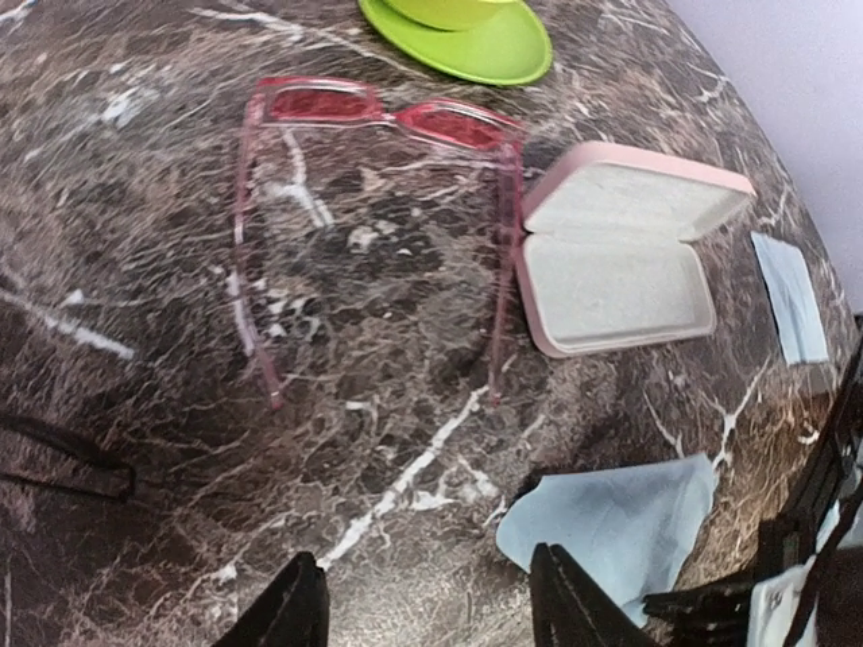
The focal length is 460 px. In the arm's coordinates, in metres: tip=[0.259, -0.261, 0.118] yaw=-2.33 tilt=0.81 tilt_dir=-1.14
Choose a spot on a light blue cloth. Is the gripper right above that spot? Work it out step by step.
Light blue cloth: pixel (627, 522)
Spot straight below the gripper: (342, 523)
Error right in the picture ≈ 0.157 m
Error up in the picture ≈ -0.013 m
Picture right, in the arm's axes = (cos(yaw), sin(yaw)) = (cos(-2.33), sin(-2.33)) = (-0.688, -0.725)
Picture up, in the arm's axes = (-sin(yaw), cos(yaw)) = (0.725, -0.688)
Move = error right * picture right + error up * picture up = 0.157 * (-0.688, -0.725) + (-0.013) * (0.725, -0.688) = (-0.117, -0.105) m
New position = tip + move = (0.259, -0.261) + (-0.117, -0.105) = (0.142, -0.366) m
Distance to move = sqrt((-0.117)^2 + (-0.105)^2) = 0.157 m
Lined up (within 0.02 m)? 0.157 >= 0.02, so no
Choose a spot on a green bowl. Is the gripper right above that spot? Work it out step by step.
Green bowl: pixel (448, 19)
Spot straight below the gripper: (342, 523)
Error right in the picture ≈ 0.047 m
Error up in the picture ≈ 0.297 m
Picture right, in the arm's axes = (cos(yaw), sin(yaw)) = (cos(-2.33), sin(-2.33)) = (-0.688, -0.725)
Picture up, in the arm's axes = (-sin(yaw), cos(yaw)) = (0.725, -0.688)
Move = error right * picture right + error up * picture up = 0.047 * (-0.688, -0.725) + 0.297 * (0.725, -0.688) = (0.183, -0.238) m
New position = tip + move = (0.259, -0.261) + (0.183, -0.238) = (0.442, -0.499) m
Distance to move = sqrt(0.183^2 + (-0.238)^2) = 0.300 m
Lined up (within 0.02 m)? 0.300 >= 0.02, so no
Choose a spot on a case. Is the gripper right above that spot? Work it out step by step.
Case: pixel (610, 270)
Spot straight below the gripper: (342, 523)
Error right in the picture ≈ 0.164 m
Error up in the picture ≈ 0.141 m
Picture right, in the arm's axes = (cos(yaw), sin(yaw)) = (cos(-2.33), sin(-2.33)) = (-0.688, -0.725)
Picture up, in the arm's axes = (-sin(yaw), cos(yaw)) = (0.725, -0.688)
Move = error right * picture right + error up * picture up = 0.164 * (-0.688, -0.725) + 0.141 * (0.725, -0.688) = (-0.011, -0.216) m
New position = tip + move = (0.259, -0.261) + (-0.011, -0.216) = (0.248, -0.477) m
Distance to move = sqrt((-0.011)^2 + (-0.216)^2) = 0.216 m
Lined up (within 0.02 m)? 0.216 >= 0.02, so no
